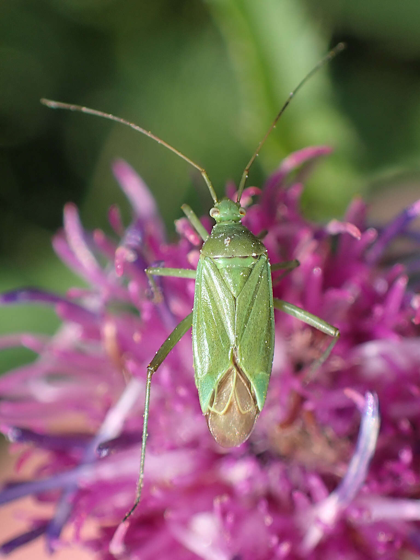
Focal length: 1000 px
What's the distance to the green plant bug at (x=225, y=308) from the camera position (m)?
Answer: It's about 0.030 meters away.
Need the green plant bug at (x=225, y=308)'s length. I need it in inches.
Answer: 0.4 inches.
